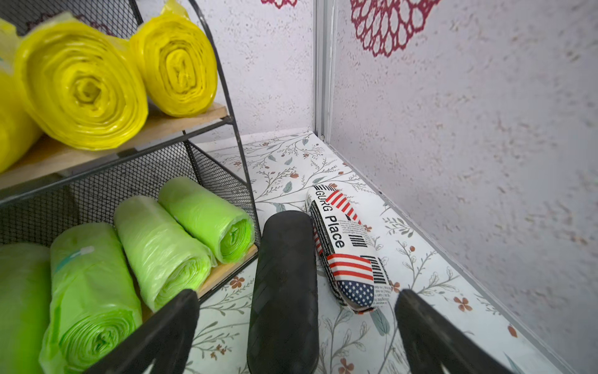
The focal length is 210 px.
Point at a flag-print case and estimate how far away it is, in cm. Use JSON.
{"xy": [349, 249], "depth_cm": 21.7}
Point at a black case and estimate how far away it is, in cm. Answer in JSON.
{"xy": [284, 275], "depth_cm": 19.2}
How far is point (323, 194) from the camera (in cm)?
28.3
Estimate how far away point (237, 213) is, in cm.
22.1
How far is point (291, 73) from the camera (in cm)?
50.4
